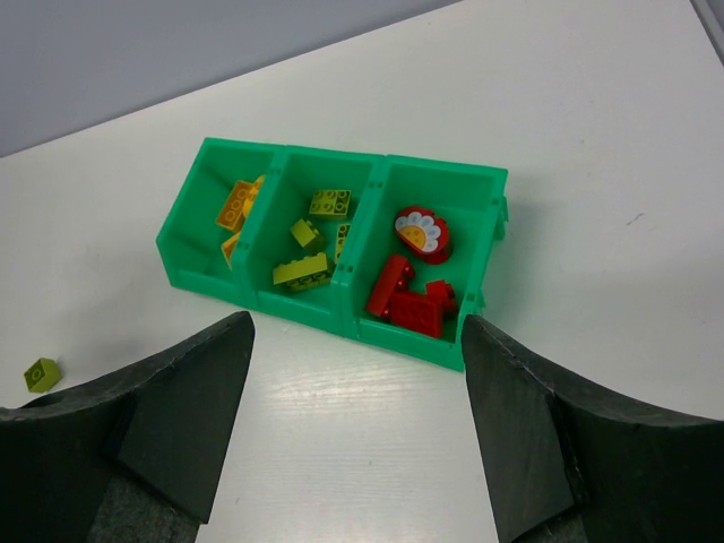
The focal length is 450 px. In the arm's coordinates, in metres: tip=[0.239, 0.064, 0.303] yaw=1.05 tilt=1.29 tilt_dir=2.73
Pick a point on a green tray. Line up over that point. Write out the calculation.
Green tray: at (464, 192)
Spot straight below the gripper: (478, 407)
Error right in the picture ~ 0.009 m (as if seen from straight overhead; perspective puts the point's pixel left of the landing spot)
Error up in the picture ~ 0.193 m
Picture right, in the arm's axes = (cos(yaw), sin(yaw)) = (cos(1.05), sin(1.05)) = (0.498, 0.867)
Picture up, in the arm's axes = (-sin(yaw), cos(yaw)) = (-0.867, 0.498)
Move = error right * picture right + error up * picture up = 0.009 * (0.498, 0.867) + 0.193 * (-0.867, 0.498) = (-0.163, 0.104) m
Goal = tip + move = (0.239, 0.064) + (-0.163, 0.104) = (0.076, 0.168) m
Length of the move = sqrt((-0.163)**2 + 0.104**2) = 0.193 m
Lined up already (within 0.02 m)? 0.193 >= 0.02, so no
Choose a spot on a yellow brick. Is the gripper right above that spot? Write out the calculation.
Yellow brick: at (330, 204)
Spot straight below the gripper: (478, 407)
Error right in the picture ~ -0.141 m
Error up in the picture ~ 0.219 m
Picture right, in the arm's axes = (cos(yaw), sin(yaw)) = (cos(1.05), sin(1.05)) = (0.498, 0.867)
Picture up, in the arm's axes = (-sin(yaw), cos(yaw)) = (-0.867, 0.498)
Move = error right * picture right + error up * picture up = -0.141 * (0.498, 0.867) + 0.219 * (-0.867, 0.498) = (-0.260, -0.013) m
Goal = tip + move = (0.239, 0.064) + (-0.260, -0.013) = (-0.021, 0.051) m
Length of the move = sqrt((-0.260)**2 + (-0.013)**2) = 0.260 m
Lined up (within 0.02 m)? 0.260 >= 0.02, so no
